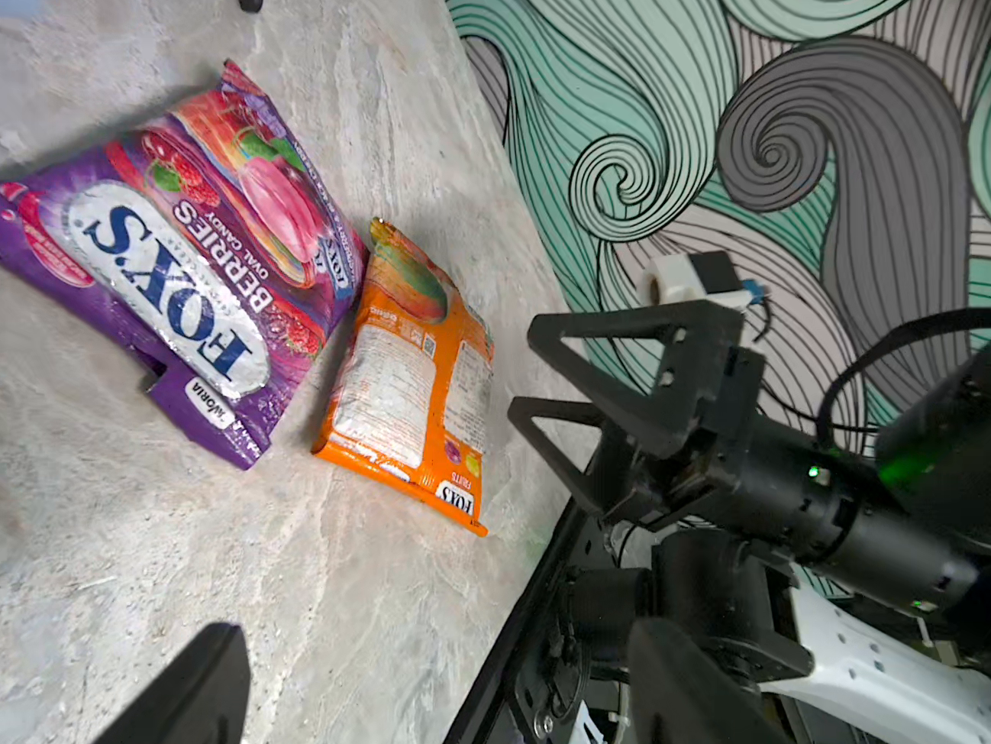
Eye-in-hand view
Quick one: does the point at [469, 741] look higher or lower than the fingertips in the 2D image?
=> lower
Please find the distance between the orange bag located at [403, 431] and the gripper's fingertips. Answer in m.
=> 0.191 metres
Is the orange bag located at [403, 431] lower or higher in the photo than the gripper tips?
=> higher
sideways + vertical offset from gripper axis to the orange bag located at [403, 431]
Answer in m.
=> left by 0.019 metres, then down by 0.076 metres
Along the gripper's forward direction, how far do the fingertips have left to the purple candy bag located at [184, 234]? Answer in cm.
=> 15.1 centimetres
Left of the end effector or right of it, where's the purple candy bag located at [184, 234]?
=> left
